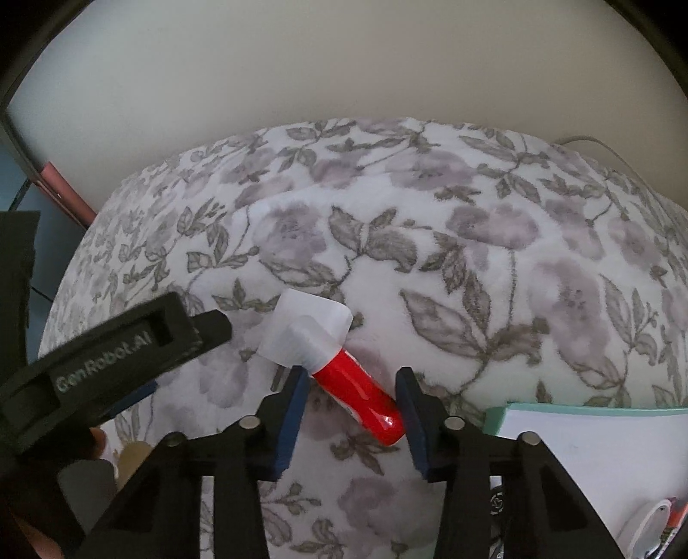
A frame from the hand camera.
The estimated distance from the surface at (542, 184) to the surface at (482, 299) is 5.5 in.
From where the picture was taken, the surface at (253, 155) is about 11.1 in away.
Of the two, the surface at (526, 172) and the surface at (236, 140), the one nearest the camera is the surface at (526, 172).
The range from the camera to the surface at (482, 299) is 5.8 in.
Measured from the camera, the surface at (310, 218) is 7.9 in away.
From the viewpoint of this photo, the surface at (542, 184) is 6.7 in away.
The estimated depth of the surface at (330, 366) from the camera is 4.6 in.
